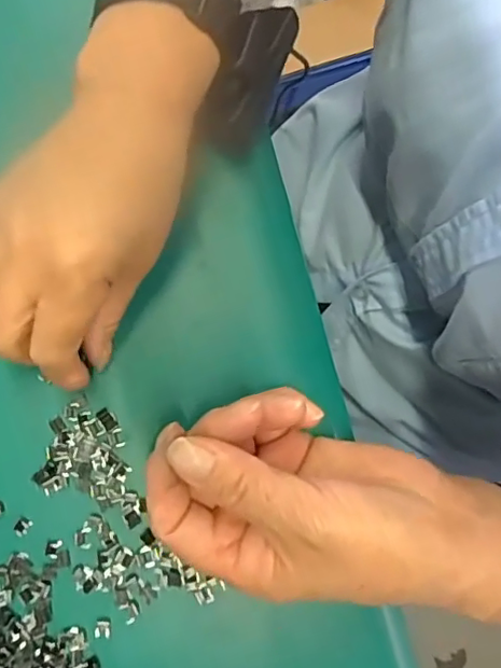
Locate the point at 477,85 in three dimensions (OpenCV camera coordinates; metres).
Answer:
(0.091, -0.102, 0.254)

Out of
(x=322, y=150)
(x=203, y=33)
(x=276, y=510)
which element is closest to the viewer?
(x=276, y=510)

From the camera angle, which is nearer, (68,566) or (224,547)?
(224,547)

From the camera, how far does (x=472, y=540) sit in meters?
0.243

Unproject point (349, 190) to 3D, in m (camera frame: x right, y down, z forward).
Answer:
(0.066, -0.102, 0.428)

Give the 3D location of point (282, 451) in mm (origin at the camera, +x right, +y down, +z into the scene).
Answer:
(12, 51, 273)

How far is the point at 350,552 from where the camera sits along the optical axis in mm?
222

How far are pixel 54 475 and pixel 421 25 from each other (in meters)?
0.262

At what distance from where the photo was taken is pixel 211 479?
228 mm

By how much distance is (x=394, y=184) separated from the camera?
330mm

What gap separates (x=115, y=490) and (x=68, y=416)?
0.136ft

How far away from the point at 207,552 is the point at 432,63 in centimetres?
22.7

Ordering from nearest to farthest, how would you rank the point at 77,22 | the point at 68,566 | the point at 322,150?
the point at 68,566 < the point at 77,22 < the point at 322,150

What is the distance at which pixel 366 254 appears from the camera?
40.6 centimetres

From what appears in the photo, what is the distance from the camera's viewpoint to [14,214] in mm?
227

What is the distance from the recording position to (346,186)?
0.431 m

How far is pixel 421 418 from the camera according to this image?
0.436 metres

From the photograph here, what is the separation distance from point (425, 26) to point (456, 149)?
0.056 meters

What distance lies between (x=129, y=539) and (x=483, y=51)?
0.846 feet

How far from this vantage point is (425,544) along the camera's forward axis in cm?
23.0

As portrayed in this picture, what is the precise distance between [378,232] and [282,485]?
0.223m

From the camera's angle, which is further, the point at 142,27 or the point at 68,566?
the point at 68,566
